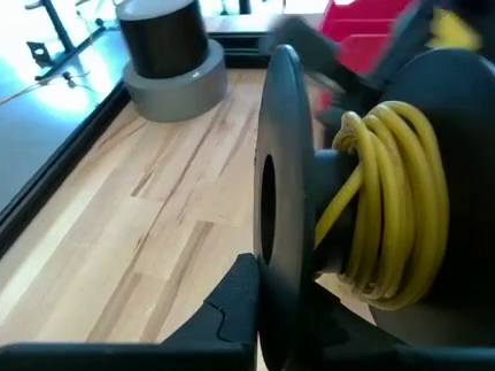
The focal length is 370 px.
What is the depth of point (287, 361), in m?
0.07
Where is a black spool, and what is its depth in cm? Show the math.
Pixel: (162, 29)
Edge pixels: (126, 44), (203, 25)
Apparent span = √((203 - 126)² + (44 - 25)²) = 79 px
Physical span ≈ 9.6 cm
Distance = focal length × physical span / apparent span = 370 × 9.6 / 79 = 45.0 cm
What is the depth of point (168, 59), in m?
0.45
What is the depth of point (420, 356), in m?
0.03
